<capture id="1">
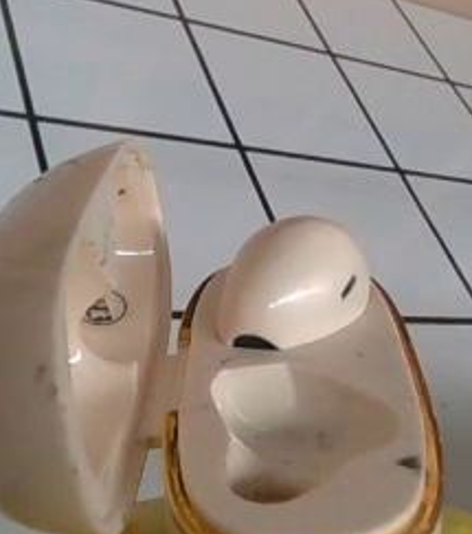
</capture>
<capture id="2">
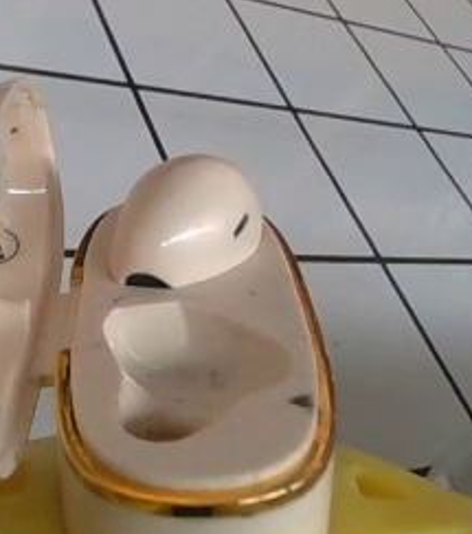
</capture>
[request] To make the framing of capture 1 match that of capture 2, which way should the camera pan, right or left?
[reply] right
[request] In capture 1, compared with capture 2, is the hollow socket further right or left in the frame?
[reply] right
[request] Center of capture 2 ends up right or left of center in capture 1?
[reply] right
